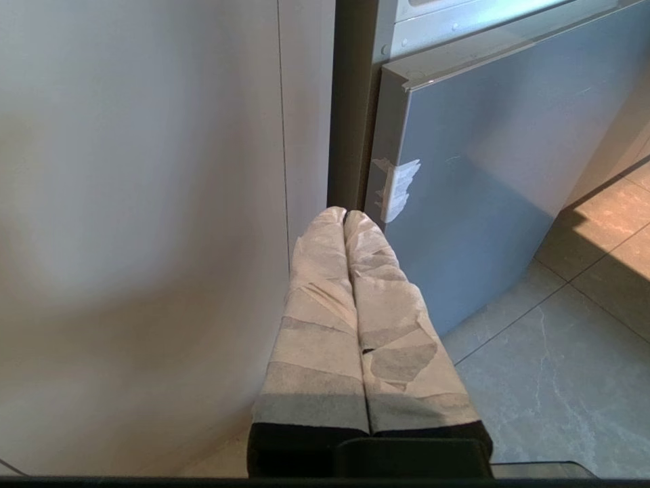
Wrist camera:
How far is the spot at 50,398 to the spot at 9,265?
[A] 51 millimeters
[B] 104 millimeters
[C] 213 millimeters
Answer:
[C] 213 millimeters
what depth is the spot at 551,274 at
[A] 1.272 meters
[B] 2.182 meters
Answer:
[A] 1.272 meters
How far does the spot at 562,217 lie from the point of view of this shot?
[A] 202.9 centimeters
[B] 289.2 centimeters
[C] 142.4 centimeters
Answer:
[C] 142.4 centimeters
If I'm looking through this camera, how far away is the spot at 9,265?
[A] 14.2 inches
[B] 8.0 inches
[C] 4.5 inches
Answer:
[A] 14.2 inches
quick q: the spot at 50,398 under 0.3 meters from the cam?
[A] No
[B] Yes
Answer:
[A] No
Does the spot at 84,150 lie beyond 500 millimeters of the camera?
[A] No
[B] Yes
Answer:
[A] No
